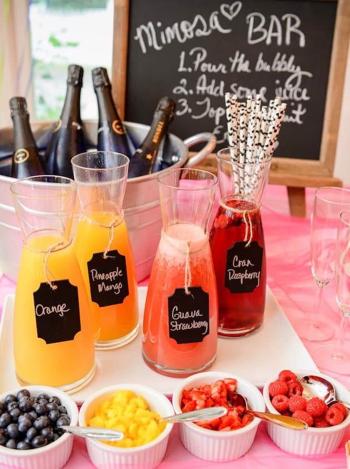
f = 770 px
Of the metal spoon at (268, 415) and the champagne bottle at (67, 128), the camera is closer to the metal spoon.
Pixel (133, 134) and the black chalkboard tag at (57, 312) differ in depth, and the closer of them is the black chalkboard tag at (57, 312).
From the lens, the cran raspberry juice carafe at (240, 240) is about 100.9 cm away.
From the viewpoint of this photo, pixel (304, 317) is 115.8 cm away.
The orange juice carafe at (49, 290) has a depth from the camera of 88.5 cm.
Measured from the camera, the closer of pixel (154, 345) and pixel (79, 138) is pixel (154, 345).
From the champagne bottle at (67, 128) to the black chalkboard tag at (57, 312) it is 51.4 cm.
